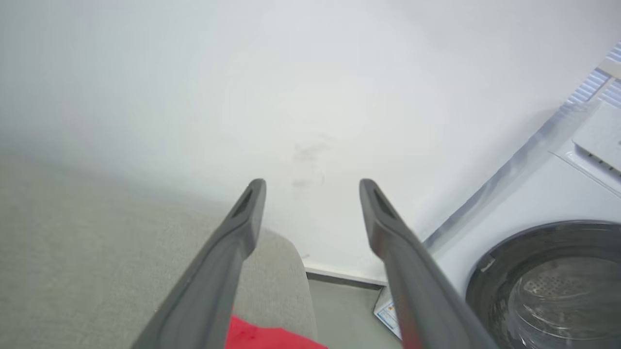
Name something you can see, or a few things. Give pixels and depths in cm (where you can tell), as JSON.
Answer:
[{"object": "round glass door", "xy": [558, 295]}, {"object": "white washing machine", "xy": [548, 209], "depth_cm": 58.5}, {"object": "red garment", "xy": [265, 337]}]

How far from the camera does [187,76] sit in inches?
17.22

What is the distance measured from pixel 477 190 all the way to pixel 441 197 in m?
0.115

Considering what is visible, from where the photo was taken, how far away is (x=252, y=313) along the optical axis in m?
0.304

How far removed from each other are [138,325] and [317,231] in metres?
0.521

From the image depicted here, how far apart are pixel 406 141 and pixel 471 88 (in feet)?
0.592

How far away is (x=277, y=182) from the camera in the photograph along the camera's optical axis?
1.957ft

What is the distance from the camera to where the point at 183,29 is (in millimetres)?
396

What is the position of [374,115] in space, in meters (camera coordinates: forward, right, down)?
(0.534, 0.146, -0.126)

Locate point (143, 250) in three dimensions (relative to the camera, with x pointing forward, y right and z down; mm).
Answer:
(296, -210, 100)

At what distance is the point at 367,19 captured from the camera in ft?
1.410

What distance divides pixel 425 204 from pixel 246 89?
59.6 centimetres

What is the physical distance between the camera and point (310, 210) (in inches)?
26.11

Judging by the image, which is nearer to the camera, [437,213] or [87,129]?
[87,129]

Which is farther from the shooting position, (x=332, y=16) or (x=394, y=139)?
(x=394, y=139)

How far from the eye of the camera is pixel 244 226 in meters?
0.080

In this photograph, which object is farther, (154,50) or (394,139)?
(394,139)

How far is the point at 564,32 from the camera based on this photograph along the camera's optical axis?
18.97 inches
